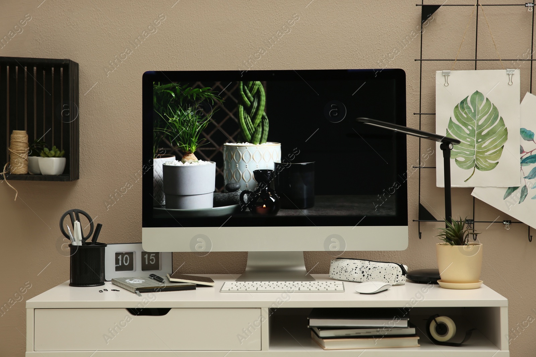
Estimate the camera's range to the notebook near [365, 342]. In feet, please. Roughly is fine. Just the number.

4

Size comparison between the white keyboard near [283, 286] and the notebook near [365, 342], please. Which is bigger?

white keyboard

